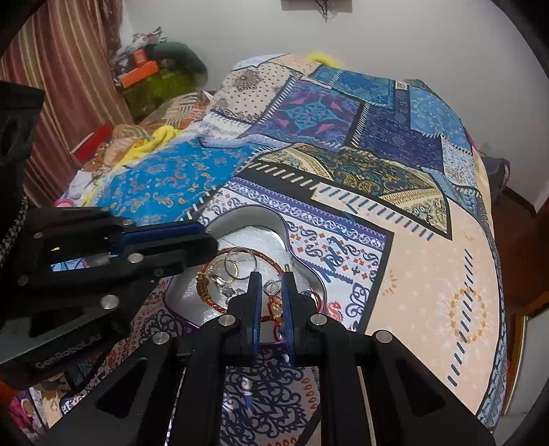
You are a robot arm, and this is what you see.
Who is nearer to the camera, point (305, 133) or point (203, 246)? point (203, 246)
Who is nearer to the camera, point (205, 280) or point (417, 117)? point (205, 280)
Who is nearer to the camera, point (133, 228) or point (229, 117)? point (133, 228)
Straight-line distance, point (205, 280) to point (203, 246)? about 1.3 in
I want to know how far point (404, 341) is from the camera. about 4.6 in
Give the 3D distance separating point (229, 117) and point (133, 228). about 16.1 in
